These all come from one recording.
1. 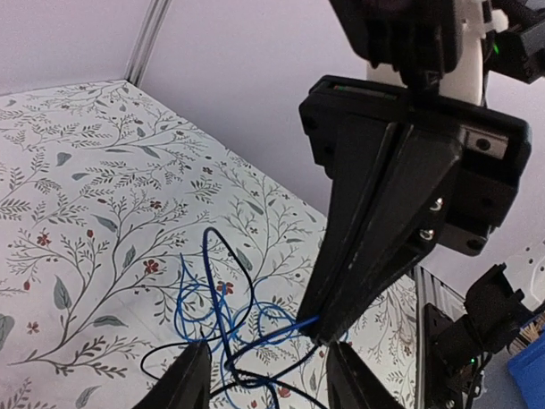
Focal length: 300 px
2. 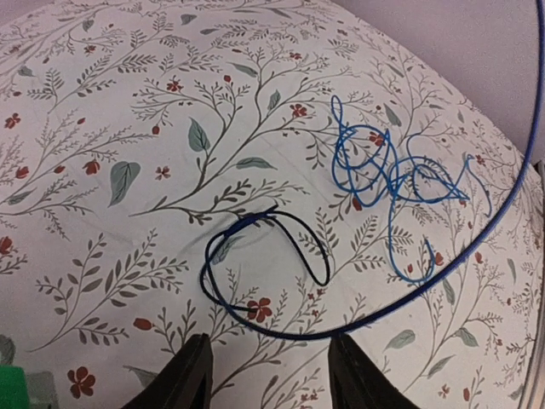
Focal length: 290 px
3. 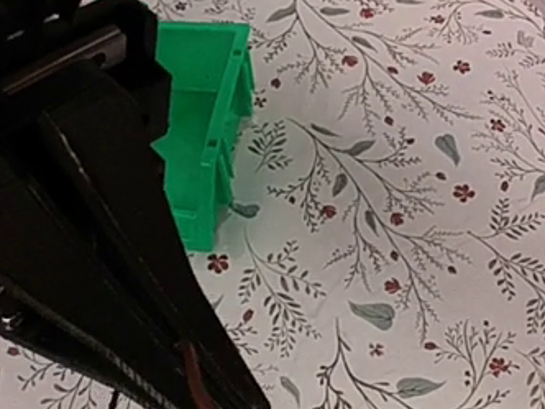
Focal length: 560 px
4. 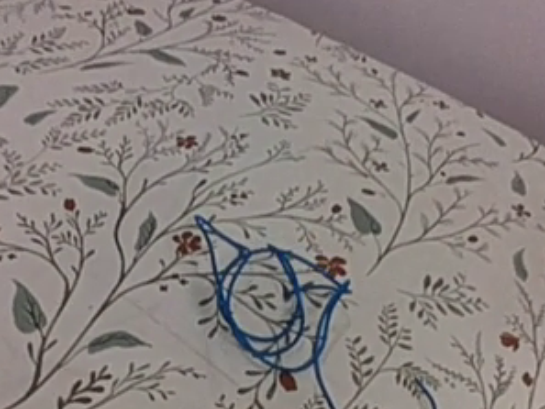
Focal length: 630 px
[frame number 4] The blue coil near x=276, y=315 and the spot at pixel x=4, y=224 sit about 148 millimeters from each other.
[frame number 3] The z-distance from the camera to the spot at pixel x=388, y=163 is 451 millimeters.
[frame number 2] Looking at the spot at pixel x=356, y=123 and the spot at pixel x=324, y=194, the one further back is the spot at pixel x=356, y=123.
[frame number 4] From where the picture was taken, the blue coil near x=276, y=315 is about 294 millimeters away.
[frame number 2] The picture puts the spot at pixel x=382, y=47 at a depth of 359 millimeters.
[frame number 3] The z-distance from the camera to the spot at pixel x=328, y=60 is 517 millimeters.
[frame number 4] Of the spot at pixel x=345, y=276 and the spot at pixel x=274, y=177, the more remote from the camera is the spot at pixel x=274, y=177.
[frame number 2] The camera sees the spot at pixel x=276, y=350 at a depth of 140 millimeters.
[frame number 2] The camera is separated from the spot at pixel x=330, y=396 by 132 millimeters.
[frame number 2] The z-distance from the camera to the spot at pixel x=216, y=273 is 154 millimeters.
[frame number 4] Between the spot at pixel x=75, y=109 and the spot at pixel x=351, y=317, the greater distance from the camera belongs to the spot at pixel x=75, y=109.
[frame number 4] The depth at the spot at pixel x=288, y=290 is 309 millimeters.
